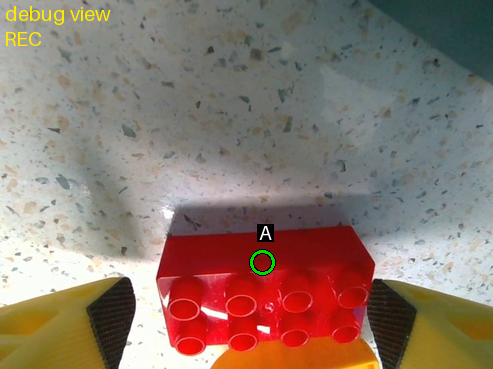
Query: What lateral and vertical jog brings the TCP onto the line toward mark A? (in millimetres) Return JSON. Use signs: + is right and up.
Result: {"right_mm": 3, "up_mm": 12}
